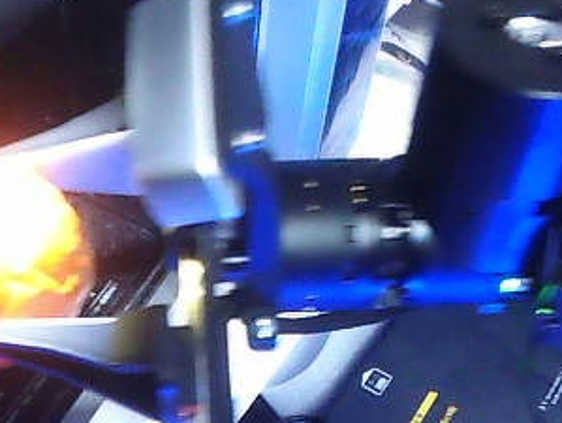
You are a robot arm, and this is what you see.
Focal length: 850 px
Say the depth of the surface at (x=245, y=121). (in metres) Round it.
Its depth is about 0.23 metres.
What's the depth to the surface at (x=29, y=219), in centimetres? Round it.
About 29 centimetres from the camera.
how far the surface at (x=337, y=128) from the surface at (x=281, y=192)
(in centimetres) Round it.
approx 19 centimetres
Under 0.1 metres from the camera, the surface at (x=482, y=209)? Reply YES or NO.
NO.
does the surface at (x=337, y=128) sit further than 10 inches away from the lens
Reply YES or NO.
YES.
